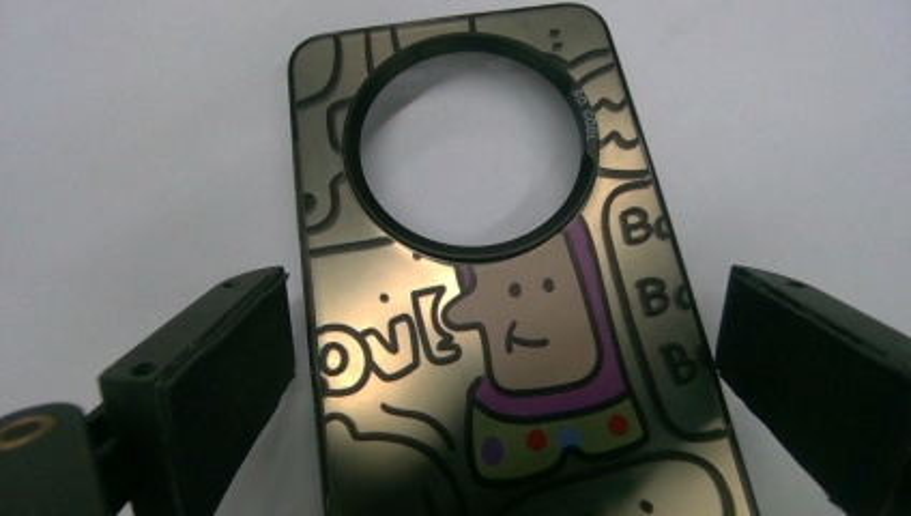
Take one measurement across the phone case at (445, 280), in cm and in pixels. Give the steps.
Real span ≈ 7.7 cm
Endpoints: (308, 295), (680, 256)
Apparent span = √((680 − 308)² + (295 − 256)²) = 374 px
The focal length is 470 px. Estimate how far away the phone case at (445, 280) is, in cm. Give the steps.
Distance from the camera = focal length × real span ÷ apparent span = 470 × 7.7 ÷ 374 = 9.7 cm
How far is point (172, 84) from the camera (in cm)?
11.9
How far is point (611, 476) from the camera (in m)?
0.086
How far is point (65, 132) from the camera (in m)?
0.116
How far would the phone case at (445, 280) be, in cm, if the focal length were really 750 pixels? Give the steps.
Distance from the camera = focal length × real span ÷ apparent span = 750 × 7.7 ÷ 374 = 15.4 cm
